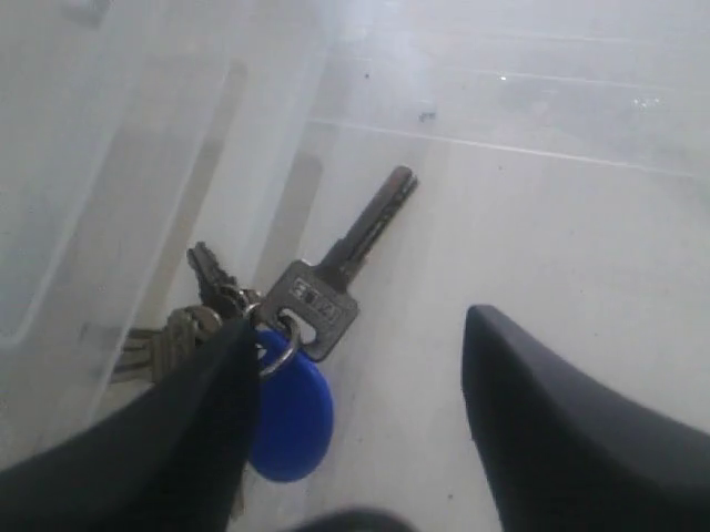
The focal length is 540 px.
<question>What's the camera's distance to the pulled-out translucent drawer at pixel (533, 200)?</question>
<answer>Close to 23.6 cm.</answer>
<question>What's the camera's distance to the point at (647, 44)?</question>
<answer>Close to 24.3 cm.</answer>
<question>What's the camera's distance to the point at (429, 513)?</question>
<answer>Close to 20.6 cm.</answer>
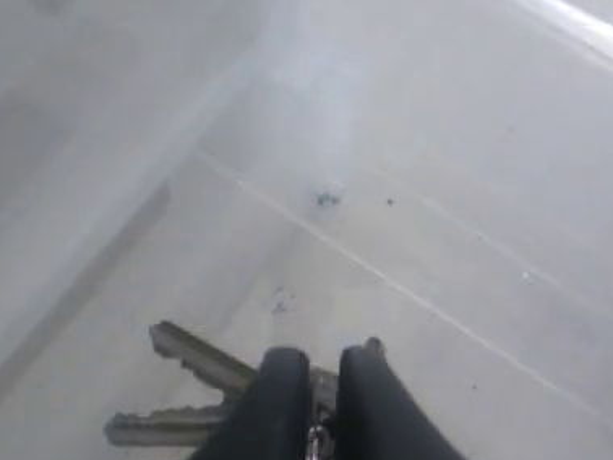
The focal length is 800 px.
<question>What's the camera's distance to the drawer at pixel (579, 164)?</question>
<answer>Close to 29.6 cm.</answer>
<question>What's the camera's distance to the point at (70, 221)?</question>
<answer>Close to 29.1 cm.</answer>
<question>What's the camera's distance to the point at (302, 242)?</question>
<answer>Close to 28.4 cm.</answer>
